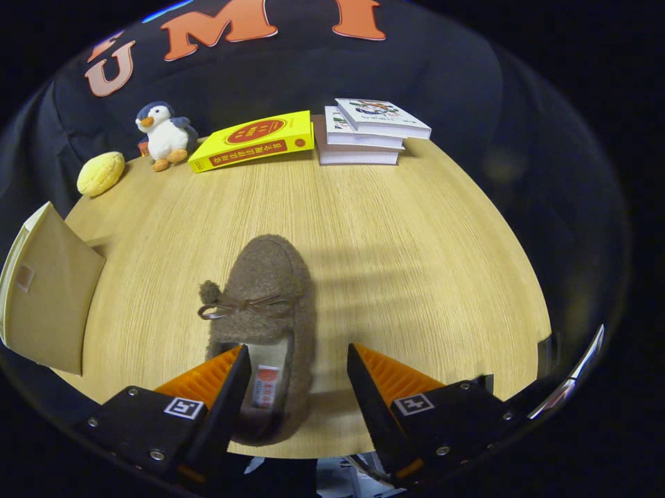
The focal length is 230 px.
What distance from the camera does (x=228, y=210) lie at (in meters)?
0.32

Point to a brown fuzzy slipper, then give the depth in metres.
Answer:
[265,304], 0.155 metres

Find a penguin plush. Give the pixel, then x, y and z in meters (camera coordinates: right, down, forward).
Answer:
(166,134), at (-0.377, -0.328, 0.366)

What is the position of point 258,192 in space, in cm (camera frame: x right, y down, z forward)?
(-11.9, -10.8, 34.7)

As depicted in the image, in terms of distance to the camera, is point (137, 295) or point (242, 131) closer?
point (137, 295)

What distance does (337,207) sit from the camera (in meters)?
0.33

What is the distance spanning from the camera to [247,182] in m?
0.37

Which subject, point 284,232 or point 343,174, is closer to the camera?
point 284,232

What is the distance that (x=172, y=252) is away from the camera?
0.877 ft

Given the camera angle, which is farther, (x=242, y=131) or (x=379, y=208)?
(x=242, y=131)

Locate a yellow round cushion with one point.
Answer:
(100,172)

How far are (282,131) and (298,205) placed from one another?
19.4 cm

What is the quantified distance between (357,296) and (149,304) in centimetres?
26.0

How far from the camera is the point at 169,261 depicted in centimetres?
25.7

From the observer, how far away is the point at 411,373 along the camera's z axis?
98 millimetres

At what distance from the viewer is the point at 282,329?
0.14 metres

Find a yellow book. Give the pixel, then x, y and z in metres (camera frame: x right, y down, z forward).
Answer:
(255,141), at (-0.133, -0.231, 0.357)

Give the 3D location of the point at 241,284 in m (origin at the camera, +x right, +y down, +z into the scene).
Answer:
(-0.071, 0.032, 0.167)

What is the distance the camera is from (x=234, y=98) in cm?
49.1

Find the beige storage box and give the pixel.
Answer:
(46, 297)

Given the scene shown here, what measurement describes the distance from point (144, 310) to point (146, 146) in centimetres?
49.9

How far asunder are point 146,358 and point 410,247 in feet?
1.19

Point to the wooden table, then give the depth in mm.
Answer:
[399,241], 287 mm
